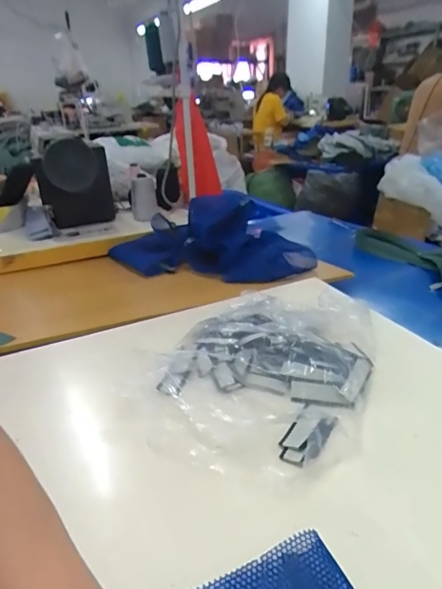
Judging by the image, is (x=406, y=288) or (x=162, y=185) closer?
(x=406, y=288)

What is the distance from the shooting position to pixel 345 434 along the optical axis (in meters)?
0.39

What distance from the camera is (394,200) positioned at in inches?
79.01

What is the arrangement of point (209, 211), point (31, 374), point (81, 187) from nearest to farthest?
point (31, 374) < point (209, 211) < point (81, 187)

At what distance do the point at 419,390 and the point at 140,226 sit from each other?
78.2 centimetres

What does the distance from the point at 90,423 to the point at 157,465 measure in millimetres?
98

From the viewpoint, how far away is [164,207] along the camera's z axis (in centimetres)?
113.2

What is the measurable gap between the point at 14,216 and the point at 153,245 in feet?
1.46

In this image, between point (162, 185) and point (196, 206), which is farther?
point (162, 185)

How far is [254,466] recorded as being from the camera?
36.8 cm

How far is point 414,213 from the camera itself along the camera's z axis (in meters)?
1.95

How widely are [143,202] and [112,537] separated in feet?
2.92

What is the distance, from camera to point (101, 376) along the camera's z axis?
0.51m

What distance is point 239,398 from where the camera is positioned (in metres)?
0.43

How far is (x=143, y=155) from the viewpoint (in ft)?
7.05

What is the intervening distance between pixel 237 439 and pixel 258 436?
2.1cm

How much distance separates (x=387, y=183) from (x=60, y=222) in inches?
69.22

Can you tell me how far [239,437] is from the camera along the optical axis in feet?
1.29

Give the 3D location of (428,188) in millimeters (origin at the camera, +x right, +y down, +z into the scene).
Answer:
(939, -480, 1855)

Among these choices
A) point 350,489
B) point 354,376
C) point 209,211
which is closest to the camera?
point 350,489

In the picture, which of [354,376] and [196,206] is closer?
[354,376]

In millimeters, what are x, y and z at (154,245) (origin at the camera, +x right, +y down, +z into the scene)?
(-155, -114, 950)

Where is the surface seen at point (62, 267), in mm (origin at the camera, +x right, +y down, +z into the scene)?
(-359, -61, 926)
